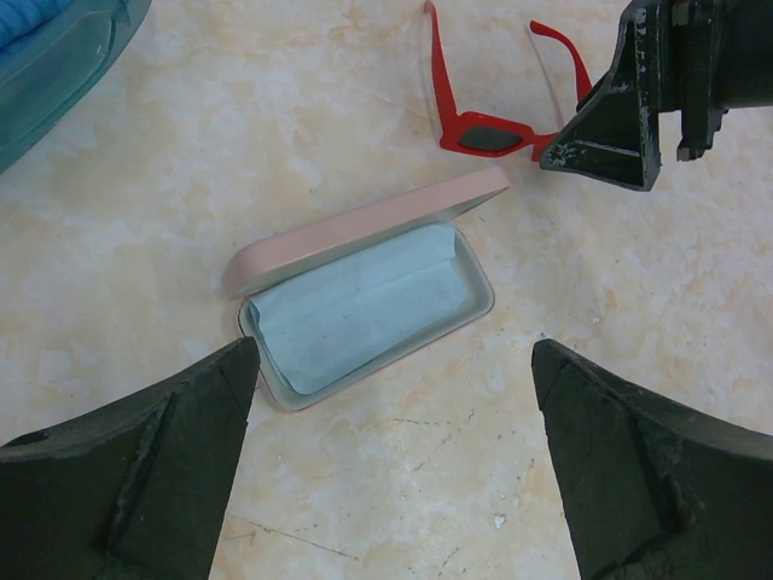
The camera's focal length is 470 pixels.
Fingertips to the light blue cloth at (323, 323): how far? [centimetres]
=> 14.0 cm
What is the lateral distance, with direction, from the gripper tips to the lid at (280, 256)? [centimetres]
=> Left: 4.9 cm
I want to know how far the lid at (280, 256) is from the camera. [centimetres]
=> 20.0 cm
